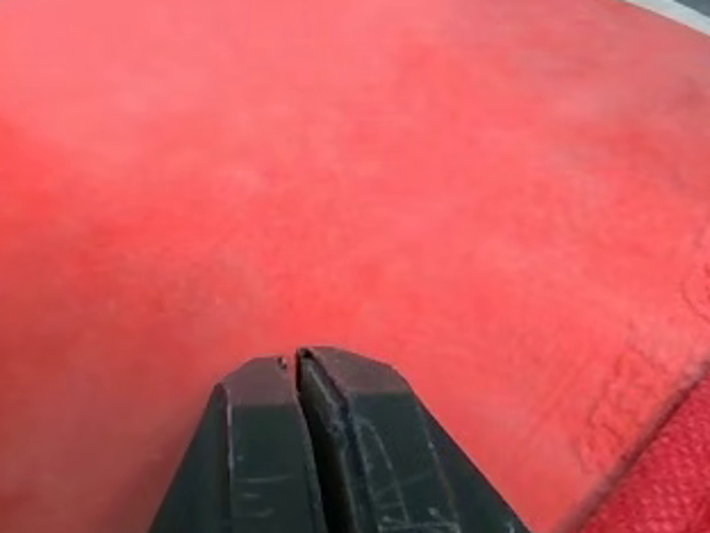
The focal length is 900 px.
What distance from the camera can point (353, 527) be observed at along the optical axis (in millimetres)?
67

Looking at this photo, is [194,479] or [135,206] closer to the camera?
[194,479]

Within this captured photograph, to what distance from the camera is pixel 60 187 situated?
0.427 ft

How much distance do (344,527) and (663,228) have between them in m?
0.085

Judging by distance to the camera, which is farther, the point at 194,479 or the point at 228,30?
the point at 228,30

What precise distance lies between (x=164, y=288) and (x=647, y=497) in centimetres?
6.2

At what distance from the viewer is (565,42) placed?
162 millimetres

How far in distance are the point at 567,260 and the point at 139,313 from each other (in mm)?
59

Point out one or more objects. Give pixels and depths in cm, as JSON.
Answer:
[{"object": "table tennis paddle", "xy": [278, 167], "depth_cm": 13.7}]

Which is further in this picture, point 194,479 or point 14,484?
point 14,484

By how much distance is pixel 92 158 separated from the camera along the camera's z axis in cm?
13.5

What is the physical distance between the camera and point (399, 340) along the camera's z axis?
0.383 ft

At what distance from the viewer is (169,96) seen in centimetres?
14.6

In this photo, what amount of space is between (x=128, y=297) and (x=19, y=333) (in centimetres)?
1.5

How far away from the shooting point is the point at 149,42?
0.154 meters

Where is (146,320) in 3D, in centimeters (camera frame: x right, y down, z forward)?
(-2.6, 0.7, 11.0)

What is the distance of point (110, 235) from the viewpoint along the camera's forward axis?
12.3 centimetres

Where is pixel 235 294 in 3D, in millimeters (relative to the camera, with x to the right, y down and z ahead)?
(-16, 4, 116)
